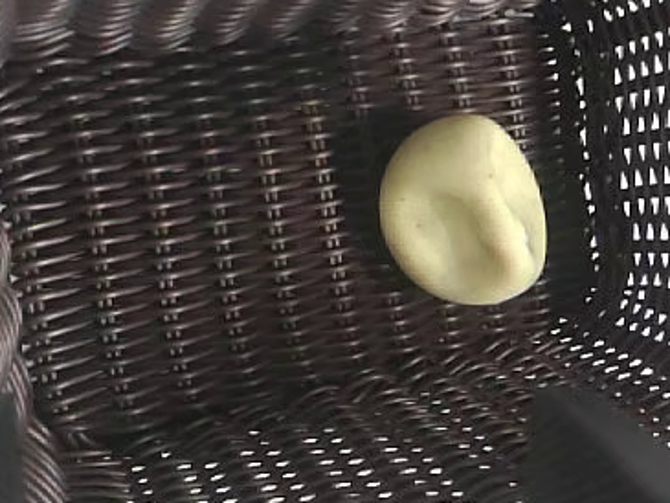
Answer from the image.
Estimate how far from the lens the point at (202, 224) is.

Maybe 30.9 centimetres.

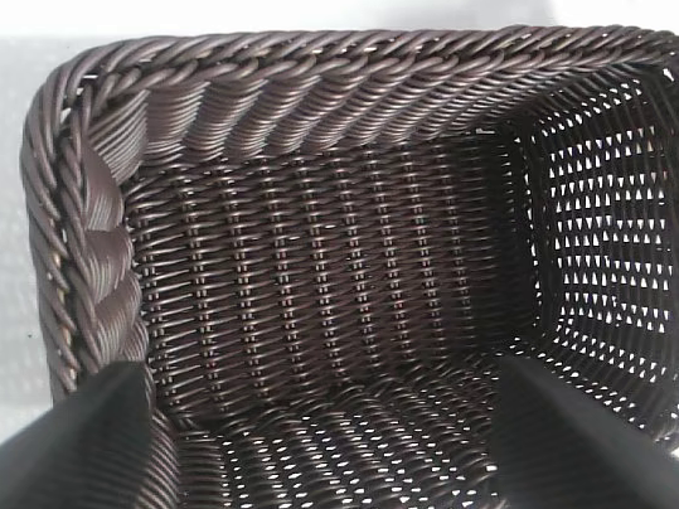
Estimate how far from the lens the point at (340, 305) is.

Maybe 33.0 centimetres.

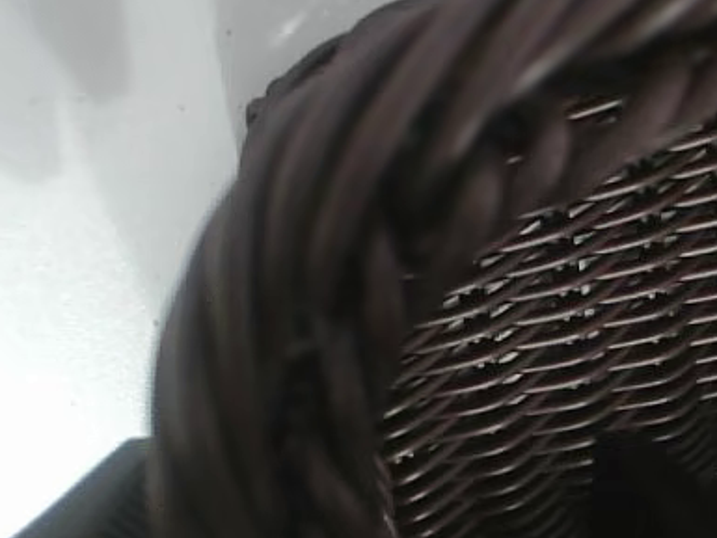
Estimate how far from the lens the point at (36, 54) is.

Maybe 16.6 centimetres.

